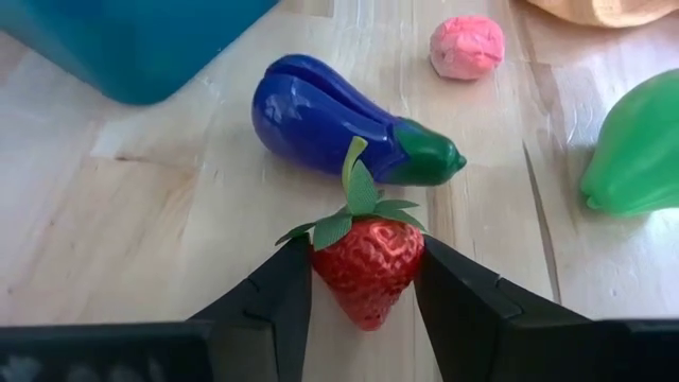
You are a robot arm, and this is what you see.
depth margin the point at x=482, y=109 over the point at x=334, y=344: 4.6 centimeters
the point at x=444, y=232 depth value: 12.7 centimeters
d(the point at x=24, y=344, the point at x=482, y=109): 16.2 centimeters
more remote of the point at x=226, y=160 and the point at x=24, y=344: The point at x=226, y=160
